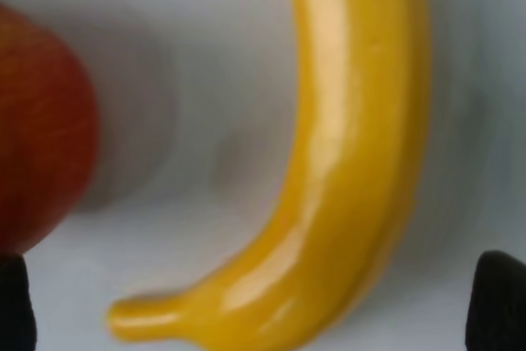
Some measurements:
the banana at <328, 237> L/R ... Right.
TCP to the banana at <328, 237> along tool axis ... 3.0 centimeters.
